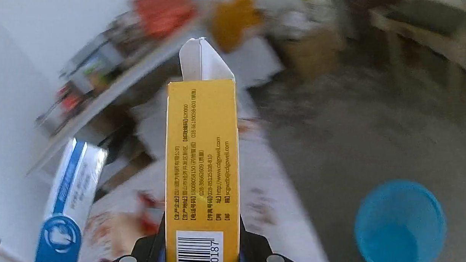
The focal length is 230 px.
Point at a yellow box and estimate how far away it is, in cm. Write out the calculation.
Location: (202, 199)
Endpoints: (166, 187), (238, 187)
Span in the image = 238 − 166 = 72 px
Actual span ≈ 2.9 cm
Distance from the camera = focal length × actual span / span in the image = 230 × 2.9 / 72 = 9.3 cm
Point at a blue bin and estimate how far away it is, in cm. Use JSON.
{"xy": [394, 214], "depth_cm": 48.9}
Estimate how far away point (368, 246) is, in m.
0.509
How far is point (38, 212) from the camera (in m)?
1.475
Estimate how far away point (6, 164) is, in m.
1.354
